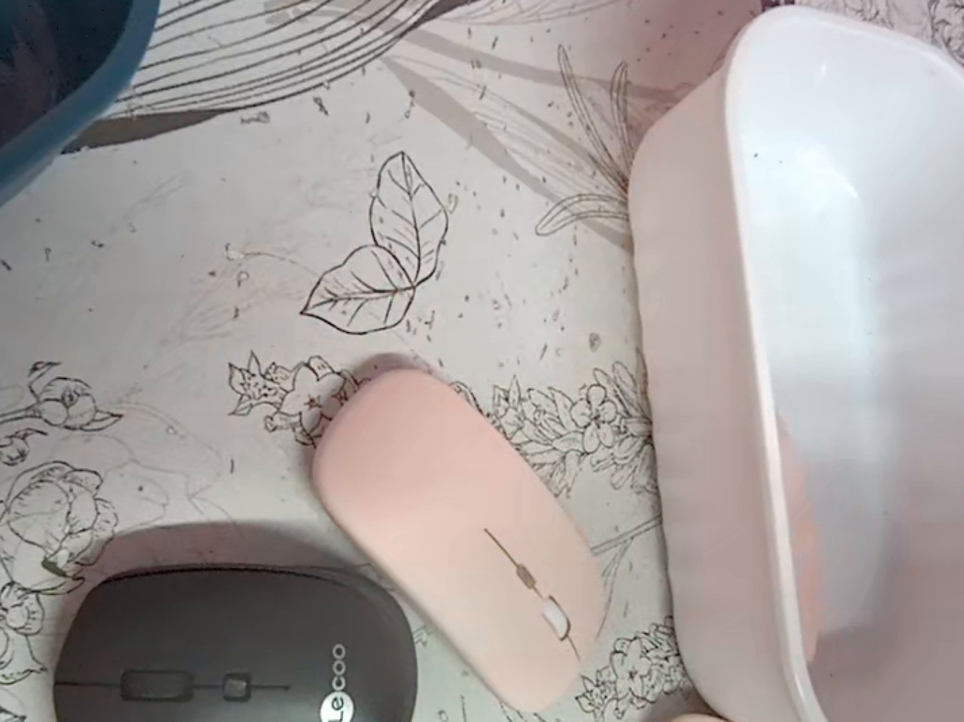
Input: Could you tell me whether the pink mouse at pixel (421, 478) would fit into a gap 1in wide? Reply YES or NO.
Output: NO
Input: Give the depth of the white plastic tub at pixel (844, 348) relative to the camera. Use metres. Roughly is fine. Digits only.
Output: 0.39
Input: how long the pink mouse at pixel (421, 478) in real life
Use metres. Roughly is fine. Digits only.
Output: 0.11
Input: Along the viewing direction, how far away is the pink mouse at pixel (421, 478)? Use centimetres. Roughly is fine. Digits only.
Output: 27
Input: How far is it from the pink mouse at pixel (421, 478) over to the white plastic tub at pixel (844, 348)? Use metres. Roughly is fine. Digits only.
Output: 0.22
